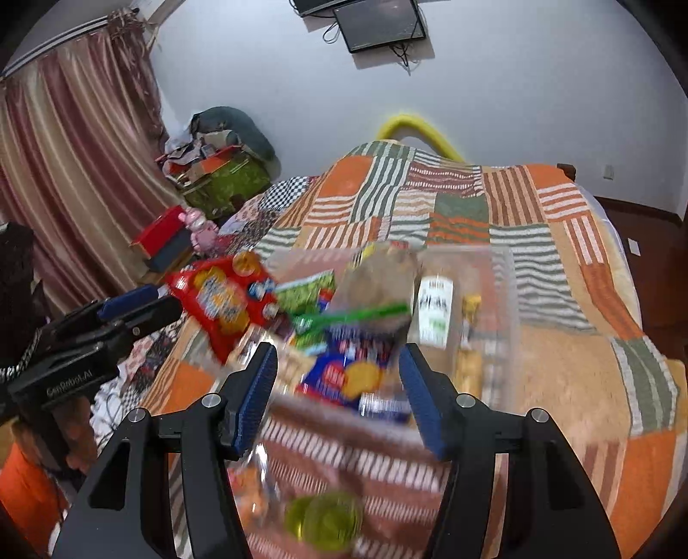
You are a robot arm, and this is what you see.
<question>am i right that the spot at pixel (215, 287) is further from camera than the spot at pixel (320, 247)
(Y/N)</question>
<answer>N</answer>
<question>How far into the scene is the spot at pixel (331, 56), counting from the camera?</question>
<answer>approx. 101.6 centimeters</answer>
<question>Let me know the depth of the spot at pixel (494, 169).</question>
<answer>approx. 57.2 centimeters</answer>
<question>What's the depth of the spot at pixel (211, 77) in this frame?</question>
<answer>approx. 123.3 centimeters</answer>
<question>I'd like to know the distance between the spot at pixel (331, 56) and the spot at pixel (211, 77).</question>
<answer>approx. 86.9 centimeters</answer>
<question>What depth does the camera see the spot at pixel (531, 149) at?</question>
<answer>approx. 100.0 centimeters</answer>
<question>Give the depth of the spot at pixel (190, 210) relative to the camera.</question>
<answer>approx. 96.6 centimeters</answer>
